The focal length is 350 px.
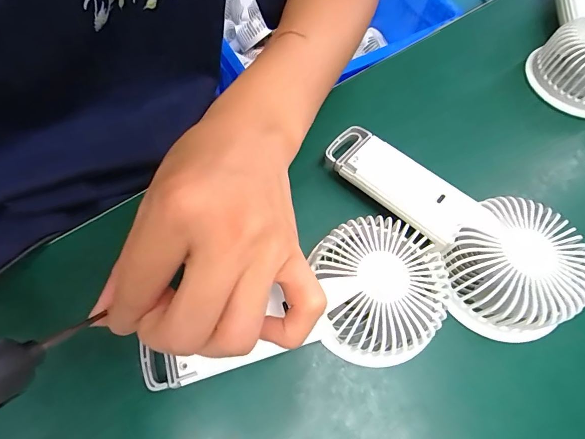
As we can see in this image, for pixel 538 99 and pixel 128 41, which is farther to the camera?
pixel 538 99

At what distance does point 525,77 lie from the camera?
0.319 m

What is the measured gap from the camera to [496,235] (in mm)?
211

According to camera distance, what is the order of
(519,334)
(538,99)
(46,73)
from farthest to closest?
(538,99) → (46,73) → (519,334)

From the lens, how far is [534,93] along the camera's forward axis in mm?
316

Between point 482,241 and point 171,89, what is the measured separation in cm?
27.6

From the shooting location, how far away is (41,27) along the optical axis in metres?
0.222

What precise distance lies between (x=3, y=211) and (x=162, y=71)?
0.177 metres

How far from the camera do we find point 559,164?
0.945 feet

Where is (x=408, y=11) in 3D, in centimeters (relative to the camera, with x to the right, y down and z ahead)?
(22.3, -40.2, 67.1)

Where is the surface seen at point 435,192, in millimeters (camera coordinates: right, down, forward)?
(94, -18, 231)

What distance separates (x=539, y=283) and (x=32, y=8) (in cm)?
34.0

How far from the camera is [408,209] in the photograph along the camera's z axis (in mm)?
230

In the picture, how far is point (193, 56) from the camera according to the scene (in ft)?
0.965

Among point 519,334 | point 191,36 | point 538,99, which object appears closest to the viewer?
point 519,334

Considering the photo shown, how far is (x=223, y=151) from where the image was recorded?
0.161m

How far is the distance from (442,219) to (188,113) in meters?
0.240

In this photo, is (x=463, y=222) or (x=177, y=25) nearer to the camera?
(x=463, y=222)

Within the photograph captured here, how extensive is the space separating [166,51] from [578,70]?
0.327 metres

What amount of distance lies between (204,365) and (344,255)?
0.098 m

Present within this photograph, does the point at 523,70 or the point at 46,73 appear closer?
the point at 46,73

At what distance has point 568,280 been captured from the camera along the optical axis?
19.5 cm

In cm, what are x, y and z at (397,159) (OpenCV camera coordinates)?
(7.4, -4.2, 24.6)
